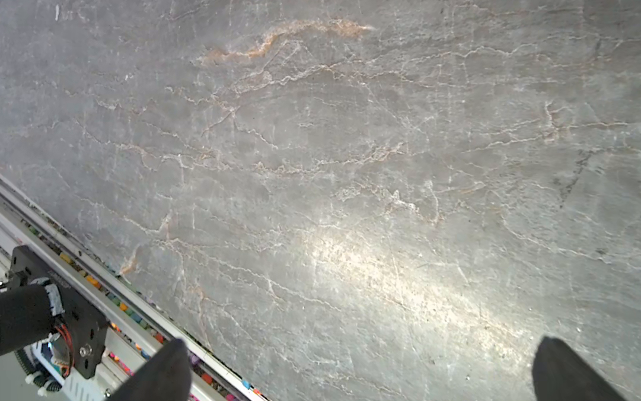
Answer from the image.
the point at <529, 136> z distance from camera: 0.224 meters.
the point at <440, 362> depth from viewpoint: 0.275 meters.
the point at <450, 101> observed depth: 0.246 meters.
the point at <41, 134> z distance from camera: 0.532 meters.
closer to viewer the point at <303, 305> vs the point at <593, 130>: The point at <593, 130>.
distance the point at <41, 134> to the point at <450, 101>: 0.519 meters.
